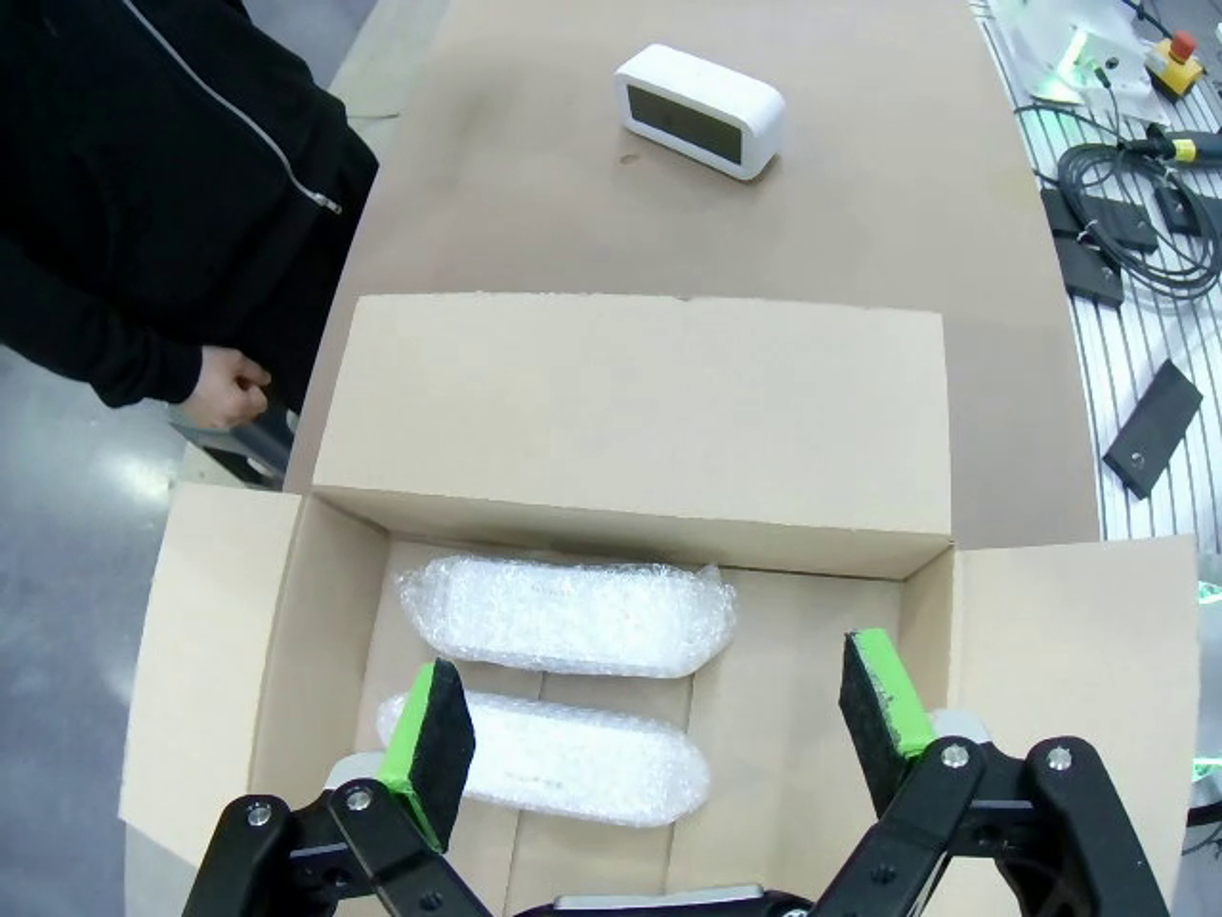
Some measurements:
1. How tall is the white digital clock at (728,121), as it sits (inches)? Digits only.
2.8
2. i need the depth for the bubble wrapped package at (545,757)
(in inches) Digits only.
13.0
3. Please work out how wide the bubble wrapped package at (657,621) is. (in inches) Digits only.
2.2
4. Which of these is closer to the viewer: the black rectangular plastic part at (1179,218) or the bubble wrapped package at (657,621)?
bubble wrapped package
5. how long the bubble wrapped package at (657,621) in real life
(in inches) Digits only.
7.0
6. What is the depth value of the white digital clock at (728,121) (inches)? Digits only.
18.3
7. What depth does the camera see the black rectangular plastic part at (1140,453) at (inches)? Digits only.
20.4
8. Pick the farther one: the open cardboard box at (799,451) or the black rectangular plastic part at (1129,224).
black rectangular plastic part
